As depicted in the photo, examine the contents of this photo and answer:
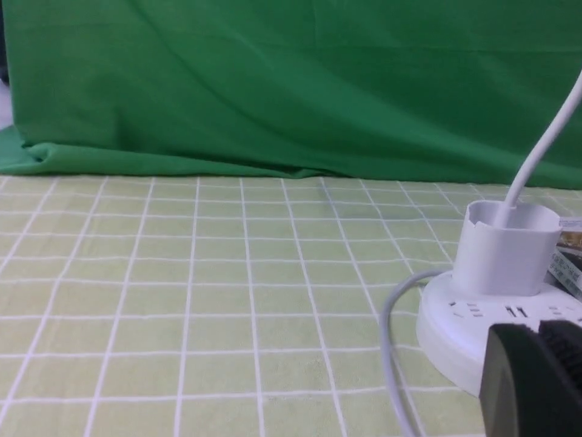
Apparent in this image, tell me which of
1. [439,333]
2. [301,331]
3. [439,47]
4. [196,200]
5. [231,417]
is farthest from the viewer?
[439,47]

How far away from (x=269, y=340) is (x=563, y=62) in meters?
0.514

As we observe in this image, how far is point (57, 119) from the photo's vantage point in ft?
2.094

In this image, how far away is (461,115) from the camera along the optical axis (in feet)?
2.192

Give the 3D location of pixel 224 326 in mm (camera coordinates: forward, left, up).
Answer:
(399, 48, -78)

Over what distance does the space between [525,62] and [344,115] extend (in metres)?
0.229

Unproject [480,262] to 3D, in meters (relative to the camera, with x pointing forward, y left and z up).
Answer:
(0.394, -0.139, -0.032)

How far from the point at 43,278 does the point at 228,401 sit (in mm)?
196

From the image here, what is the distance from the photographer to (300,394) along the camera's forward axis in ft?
1.125

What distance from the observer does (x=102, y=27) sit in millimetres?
607

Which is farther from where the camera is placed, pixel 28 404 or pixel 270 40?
pixel 270 40

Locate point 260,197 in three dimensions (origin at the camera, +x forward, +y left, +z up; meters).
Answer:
(0.605, 0.033, 0.023)

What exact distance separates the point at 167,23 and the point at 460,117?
14.15 inches

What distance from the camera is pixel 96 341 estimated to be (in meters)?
0.377

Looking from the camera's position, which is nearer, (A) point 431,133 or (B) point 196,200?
(B) point 196,200

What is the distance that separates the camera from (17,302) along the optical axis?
0.410 metres

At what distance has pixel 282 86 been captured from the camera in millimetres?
630

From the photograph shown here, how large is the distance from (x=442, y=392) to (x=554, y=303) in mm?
120

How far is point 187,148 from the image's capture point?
0.660 m

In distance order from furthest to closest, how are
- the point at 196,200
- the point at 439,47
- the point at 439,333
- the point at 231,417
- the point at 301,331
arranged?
the point at 439,47 > the point at 196,200 > the point at 301,331 > the point at 439,333 > the point at 231,417

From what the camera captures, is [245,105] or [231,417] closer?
[231,417]

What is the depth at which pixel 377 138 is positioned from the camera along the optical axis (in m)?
0.653

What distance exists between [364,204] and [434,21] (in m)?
0.226
